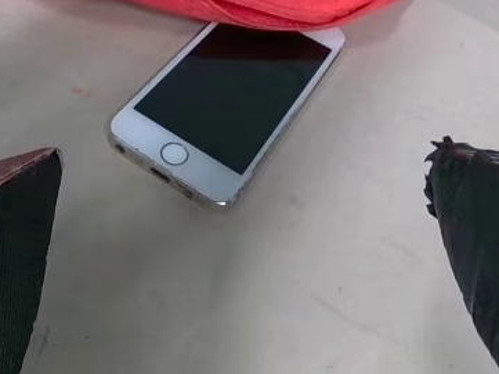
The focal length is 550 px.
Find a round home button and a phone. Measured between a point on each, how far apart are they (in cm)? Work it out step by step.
Round home button: at (174, 154), depth ≈ 19.9 cm
Phone: at (202, 126), depth ≈ 20.9 cm
Offset across the image ≈ 1.4 cm
Depth offset = 20.9 - 19.9 = 1.0 cm
Total distance = √(offset across the image² + depth offset²) = √(1.4² + 1.0²) = 1.7 cm
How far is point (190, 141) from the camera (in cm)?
20.4
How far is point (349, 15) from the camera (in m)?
0.25
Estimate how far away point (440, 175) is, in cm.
9.8
